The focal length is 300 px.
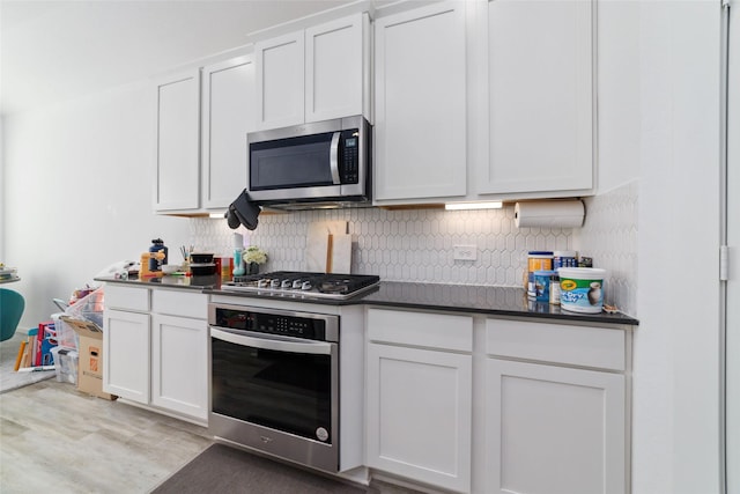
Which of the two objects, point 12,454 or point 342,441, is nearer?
point 342,441

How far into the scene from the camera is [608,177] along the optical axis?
1.30 m

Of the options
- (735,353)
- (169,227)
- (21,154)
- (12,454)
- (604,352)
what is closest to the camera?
(735,353)

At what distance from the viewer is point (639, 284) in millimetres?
1060

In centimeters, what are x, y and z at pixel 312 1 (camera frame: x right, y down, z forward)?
(-37, -156, 194)

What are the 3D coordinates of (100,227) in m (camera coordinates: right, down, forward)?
(-2.98, -0.22, 3.36)

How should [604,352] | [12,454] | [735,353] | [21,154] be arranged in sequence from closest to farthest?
[735,353], [604,352], [12,454], [21,154]

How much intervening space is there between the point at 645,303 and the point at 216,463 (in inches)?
84.1

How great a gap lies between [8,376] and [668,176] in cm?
476

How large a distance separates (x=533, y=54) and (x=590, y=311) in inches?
48.0

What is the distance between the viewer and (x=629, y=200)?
1.12 metres

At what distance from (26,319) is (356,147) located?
513 centimetres

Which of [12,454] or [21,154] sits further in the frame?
[21,154]

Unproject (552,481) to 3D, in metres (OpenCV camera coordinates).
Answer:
(0.73, 0.94, 1.21)

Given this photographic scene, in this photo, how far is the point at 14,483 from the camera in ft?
5.11

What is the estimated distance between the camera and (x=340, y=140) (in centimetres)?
172

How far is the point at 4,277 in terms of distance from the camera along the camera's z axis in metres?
3.24

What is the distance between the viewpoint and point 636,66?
106 centimetres

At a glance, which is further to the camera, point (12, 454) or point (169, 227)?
point (169, 227)

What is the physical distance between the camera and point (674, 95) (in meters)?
0.94

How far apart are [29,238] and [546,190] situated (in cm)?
576

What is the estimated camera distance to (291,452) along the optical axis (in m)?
1.56

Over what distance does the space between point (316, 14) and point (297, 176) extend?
37.5 inches
